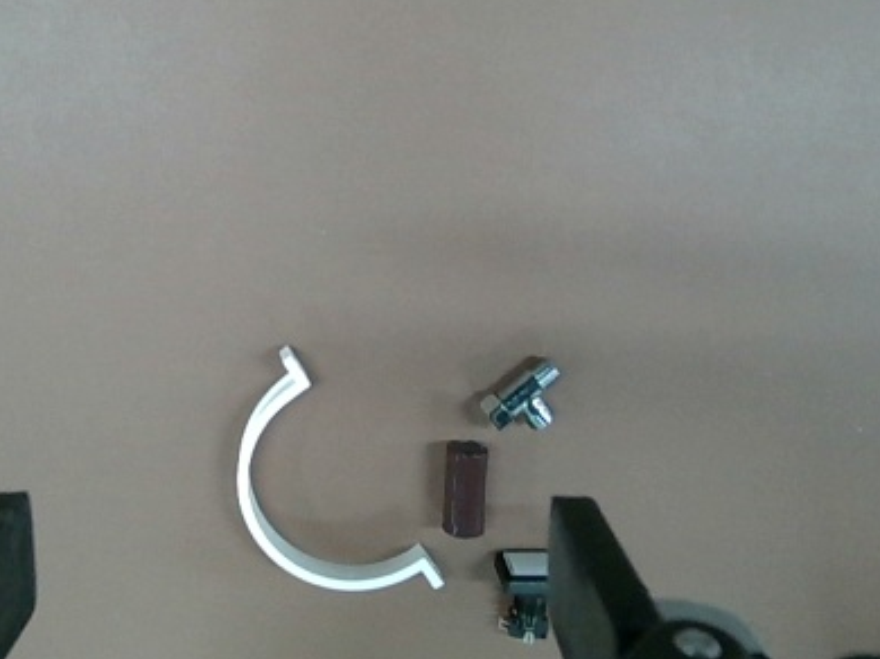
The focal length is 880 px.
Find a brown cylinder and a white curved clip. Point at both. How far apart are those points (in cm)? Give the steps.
Brown cylinder: pixel (465, 459), depth: about 59.6 cm
White curved clip: pixel (330, 576), depth: about 60.1 cm
Offset across the image: about 12.4 cm
Depth offset = 60.1 - 59.6 = 0.5 cm
Total distance = sqrt(offset across the image^2 + depth offset^2) = sqrt(12.4^2 + 0.5^2) = 12.4 cm
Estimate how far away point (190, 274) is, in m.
0.590
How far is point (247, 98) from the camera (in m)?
0.581
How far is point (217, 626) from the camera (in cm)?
61.6
